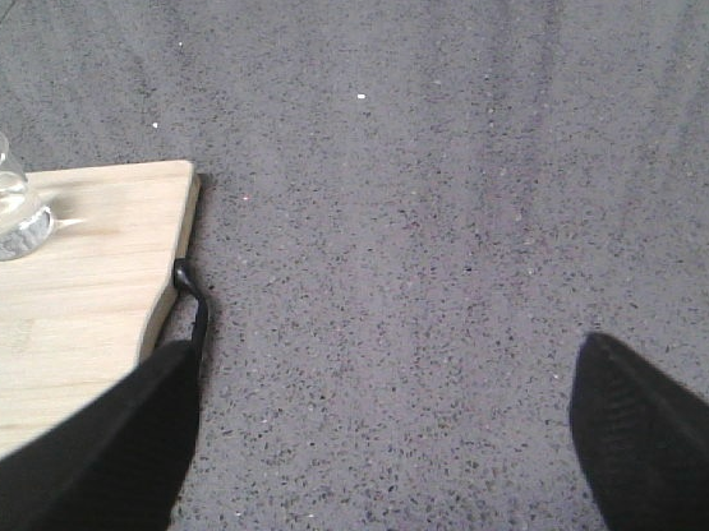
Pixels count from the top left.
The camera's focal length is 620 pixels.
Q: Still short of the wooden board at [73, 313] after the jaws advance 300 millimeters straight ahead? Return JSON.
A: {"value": false}
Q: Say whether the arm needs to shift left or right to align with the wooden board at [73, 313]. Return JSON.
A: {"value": "left"}
